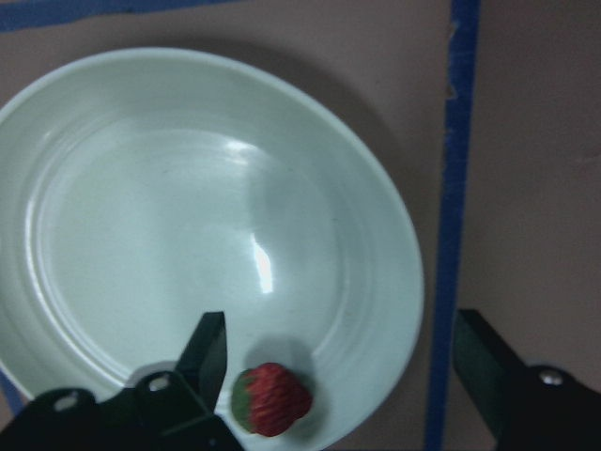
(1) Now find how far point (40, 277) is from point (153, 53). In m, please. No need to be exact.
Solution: 0.12m
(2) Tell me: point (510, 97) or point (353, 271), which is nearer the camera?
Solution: Point (510, 97)
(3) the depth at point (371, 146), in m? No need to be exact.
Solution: 0.18m
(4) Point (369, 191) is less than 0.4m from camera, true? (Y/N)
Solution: Y
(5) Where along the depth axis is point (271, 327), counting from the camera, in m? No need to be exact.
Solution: 0.21m
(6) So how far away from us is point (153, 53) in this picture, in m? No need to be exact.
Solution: 0.15m
